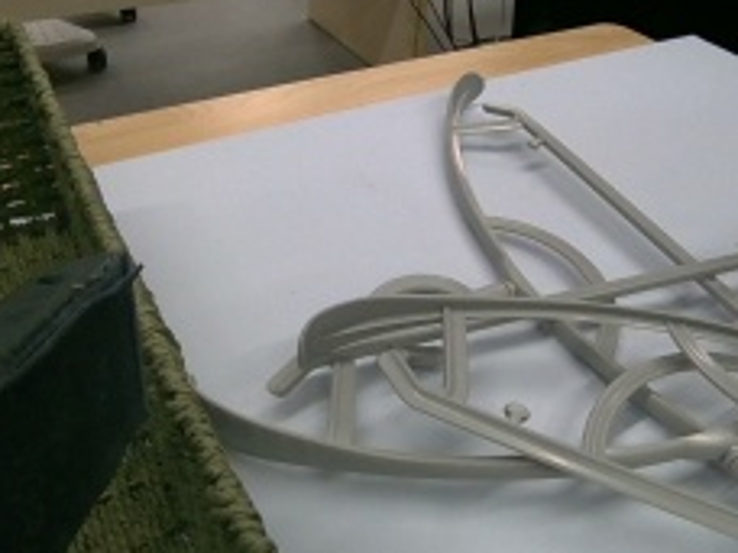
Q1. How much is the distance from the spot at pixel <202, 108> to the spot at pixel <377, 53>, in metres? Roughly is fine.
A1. 1.49 metres

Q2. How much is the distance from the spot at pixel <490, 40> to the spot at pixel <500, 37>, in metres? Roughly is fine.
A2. 0.04 metres

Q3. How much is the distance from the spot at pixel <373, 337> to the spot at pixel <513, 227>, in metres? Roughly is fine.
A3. 0.13 metres

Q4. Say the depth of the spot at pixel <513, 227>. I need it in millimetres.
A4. 410 millimetres

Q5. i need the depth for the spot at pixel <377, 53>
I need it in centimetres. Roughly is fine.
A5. 195 centimetres

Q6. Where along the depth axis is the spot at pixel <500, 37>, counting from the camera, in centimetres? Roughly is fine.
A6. 201 centimetres

